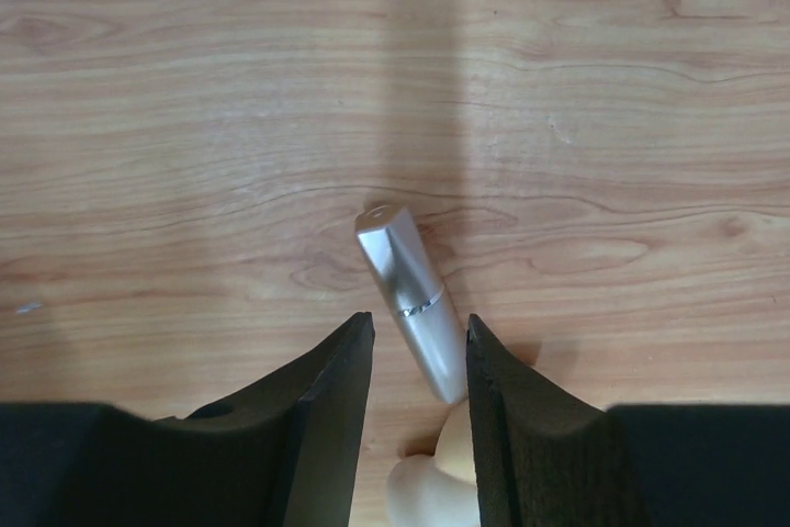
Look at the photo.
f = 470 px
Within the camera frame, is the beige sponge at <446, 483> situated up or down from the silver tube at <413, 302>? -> down
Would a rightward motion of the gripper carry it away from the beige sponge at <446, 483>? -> no
